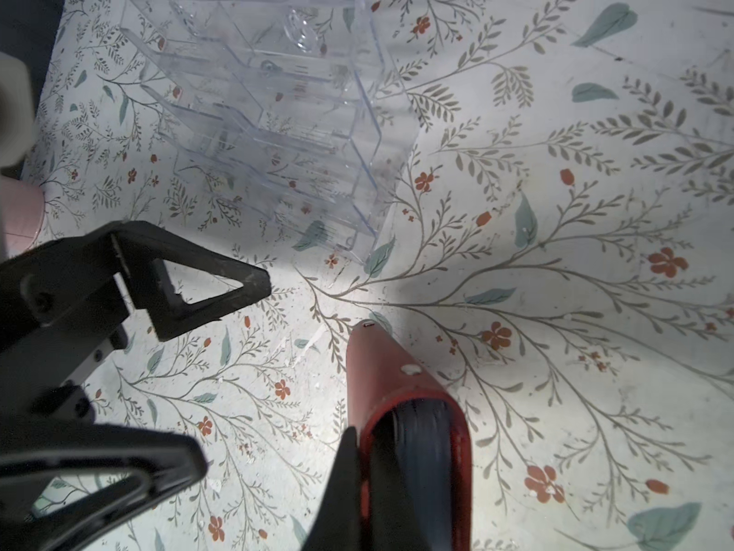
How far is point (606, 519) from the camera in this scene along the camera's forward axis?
0.156m

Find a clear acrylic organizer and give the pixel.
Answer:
(276,118)

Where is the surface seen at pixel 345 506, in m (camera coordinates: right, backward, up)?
(-0.004, -0.064, -0.044)

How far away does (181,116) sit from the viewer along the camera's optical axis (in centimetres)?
33.0

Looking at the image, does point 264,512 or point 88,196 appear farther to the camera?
point 88,196

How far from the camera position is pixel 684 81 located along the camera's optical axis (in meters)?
0.161

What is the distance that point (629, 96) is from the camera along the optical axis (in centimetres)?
17.0

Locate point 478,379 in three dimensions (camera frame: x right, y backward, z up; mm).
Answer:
(68, -187, -59)

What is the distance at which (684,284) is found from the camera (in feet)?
0.503

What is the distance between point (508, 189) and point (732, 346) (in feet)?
0.416

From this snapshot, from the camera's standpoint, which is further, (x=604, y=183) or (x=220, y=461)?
(x=220, y=461)

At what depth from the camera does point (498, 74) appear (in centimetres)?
20.1

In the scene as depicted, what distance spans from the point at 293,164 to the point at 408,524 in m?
0.251

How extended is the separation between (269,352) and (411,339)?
0.119 m

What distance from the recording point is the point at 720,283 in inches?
5.82

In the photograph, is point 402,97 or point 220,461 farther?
point 220,461

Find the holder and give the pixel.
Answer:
(401, 380)

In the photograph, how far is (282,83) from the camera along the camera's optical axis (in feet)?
0.907

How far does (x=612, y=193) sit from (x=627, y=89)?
5.7cm
